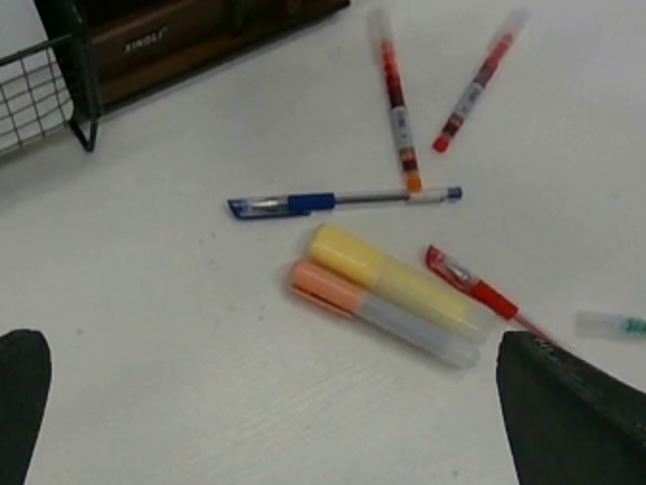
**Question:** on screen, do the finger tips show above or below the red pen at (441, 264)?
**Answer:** below

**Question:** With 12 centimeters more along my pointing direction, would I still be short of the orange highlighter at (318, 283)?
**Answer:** yes

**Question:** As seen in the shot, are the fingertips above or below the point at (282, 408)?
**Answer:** above

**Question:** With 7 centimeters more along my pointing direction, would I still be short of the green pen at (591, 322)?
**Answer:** yes

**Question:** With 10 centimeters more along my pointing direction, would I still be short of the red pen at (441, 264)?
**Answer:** yes

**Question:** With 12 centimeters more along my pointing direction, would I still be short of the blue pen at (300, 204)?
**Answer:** yes

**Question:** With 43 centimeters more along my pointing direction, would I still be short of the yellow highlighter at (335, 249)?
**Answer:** no

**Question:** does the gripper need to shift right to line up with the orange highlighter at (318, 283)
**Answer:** yes

